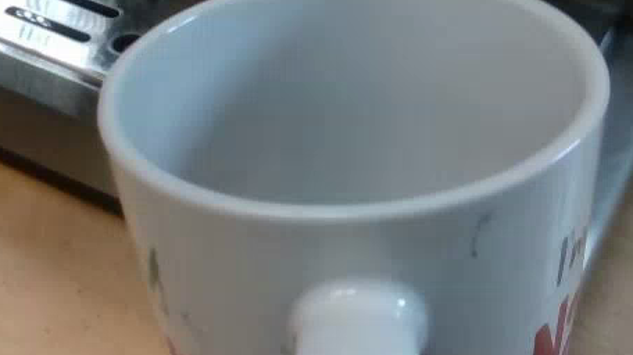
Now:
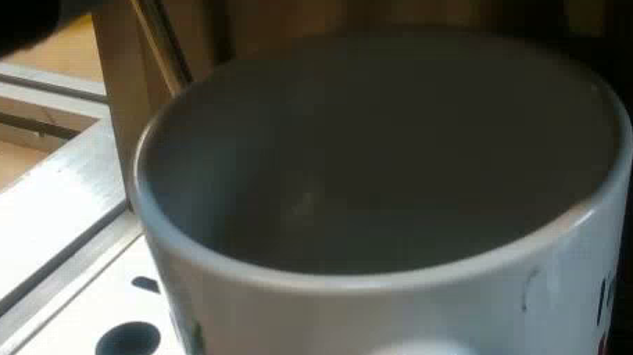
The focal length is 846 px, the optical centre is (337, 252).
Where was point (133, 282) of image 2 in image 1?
out of view
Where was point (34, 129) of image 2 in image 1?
out of view
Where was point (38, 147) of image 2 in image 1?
out of view
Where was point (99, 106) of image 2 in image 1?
out of view
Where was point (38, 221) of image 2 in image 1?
out of view
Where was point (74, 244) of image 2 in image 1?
out of view
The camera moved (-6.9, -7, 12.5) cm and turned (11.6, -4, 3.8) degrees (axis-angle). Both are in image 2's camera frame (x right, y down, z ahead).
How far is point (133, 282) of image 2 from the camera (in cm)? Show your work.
Match in image 1: out of view, so can't triangulate
Depth ≈ 27.5 cm
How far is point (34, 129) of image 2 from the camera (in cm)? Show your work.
Match in image 1: out of view, so can't triangulate
Depth ≈ 44.8 cm
